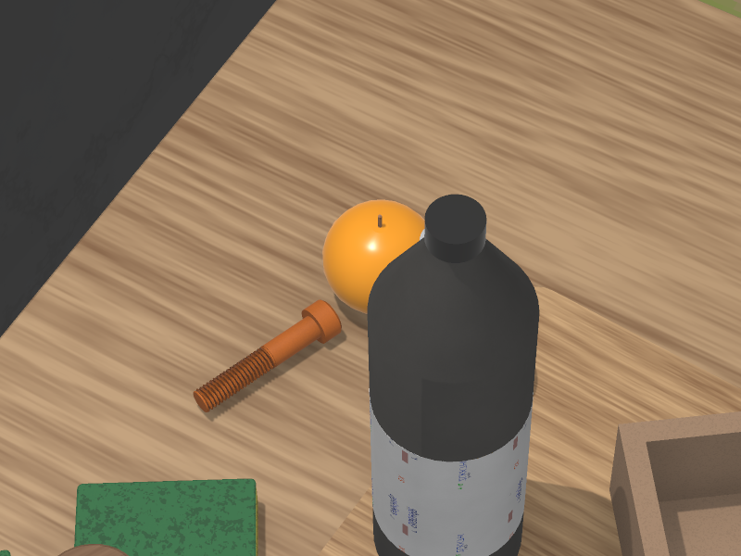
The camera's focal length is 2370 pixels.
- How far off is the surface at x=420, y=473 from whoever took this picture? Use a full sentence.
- The image puts the surface at x=420, y=473 at a depth of 4.2 ft.
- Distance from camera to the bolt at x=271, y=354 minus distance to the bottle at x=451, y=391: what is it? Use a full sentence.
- Behind the bottle at x=451, y=391, at a greater camera distance, sits the bolt at x=271, y=354, by 0.9 ft.
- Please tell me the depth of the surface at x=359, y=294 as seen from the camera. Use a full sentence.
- The depth of the surface at x=359, y=294 is 4.8 ft.
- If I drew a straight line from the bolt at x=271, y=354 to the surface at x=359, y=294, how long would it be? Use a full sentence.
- distance from the bolt at x=271, y=354 to the surface at x=359, y=294 is roughly 0.2 ft
